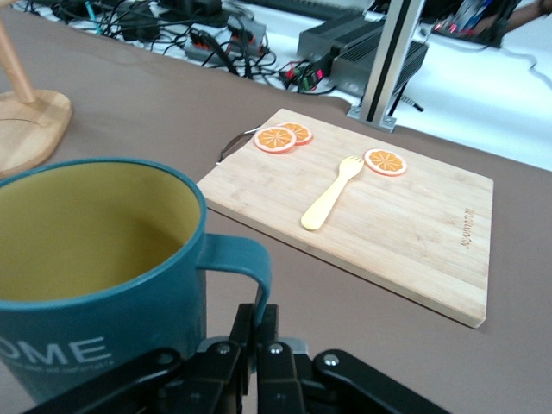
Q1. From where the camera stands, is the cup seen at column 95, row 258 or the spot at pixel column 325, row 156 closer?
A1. the cup seen at column 95, row 258

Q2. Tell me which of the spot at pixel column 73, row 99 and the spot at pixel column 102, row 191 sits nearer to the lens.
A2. the spot at pixel column 102, row 191

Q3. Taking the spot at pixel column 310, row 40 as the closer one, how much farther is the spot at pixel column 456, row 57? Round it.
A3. about 16 cm

